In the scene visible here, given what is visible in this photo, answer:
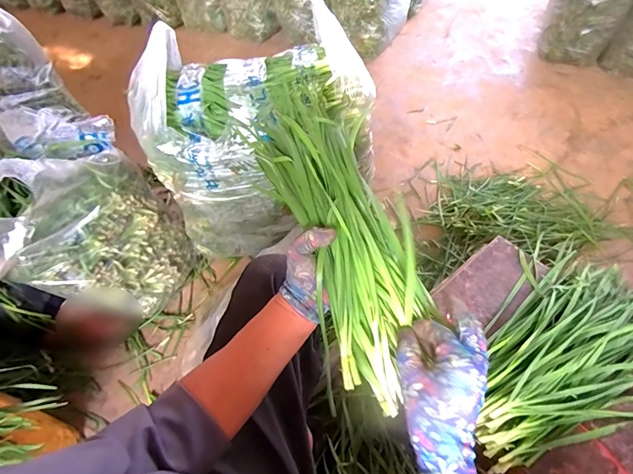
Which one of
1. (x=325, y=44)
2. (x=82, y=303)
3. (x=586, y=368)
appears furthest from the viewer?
(x=82, y=303)

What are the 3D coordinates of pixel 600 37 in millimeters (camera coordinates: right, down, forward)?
(1156, -813, 1393)

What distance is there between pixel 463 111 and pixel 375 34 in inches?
22.26

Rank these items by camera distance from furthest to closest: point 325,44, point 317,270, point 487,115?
point 487,115
point 325,44
point 317,270

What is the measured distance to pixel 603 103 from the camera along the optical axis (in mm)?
1364

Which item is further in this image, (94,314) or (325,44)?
(94,314)

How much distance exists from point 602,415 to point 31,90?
5.140 ft

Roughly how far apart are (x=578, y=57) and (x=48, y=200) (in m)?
1.935

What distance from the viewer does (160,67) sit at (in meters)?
0.715

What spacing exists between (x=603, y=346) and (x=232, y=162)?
0.772 metres

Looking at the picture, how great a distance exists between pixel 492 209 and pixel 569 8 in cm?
100.9

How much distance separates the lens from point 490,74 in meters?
1.604

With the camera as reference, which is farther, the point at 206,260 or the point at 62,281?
the point at 206,260

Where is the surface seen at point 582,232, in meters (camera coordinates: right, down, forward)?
(0.797, -0.012, 1.030)

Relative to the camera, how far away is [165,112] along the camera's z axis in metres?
0.750

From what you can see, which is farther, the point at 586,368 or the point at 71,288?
the point at 71,288

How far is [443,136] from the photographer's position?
1379 mm

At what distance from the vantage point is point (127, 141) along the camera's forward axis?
64.17 inches

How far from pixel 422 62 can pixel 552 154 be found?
0.781 meters

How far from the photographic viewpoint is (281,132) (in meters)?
0.531

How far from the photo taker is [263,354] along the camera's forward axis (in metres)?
0.448

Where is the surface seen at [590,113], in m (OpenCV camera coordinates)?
(1.073, -0.484, 1.344)

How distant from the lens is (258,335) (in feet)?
1.497
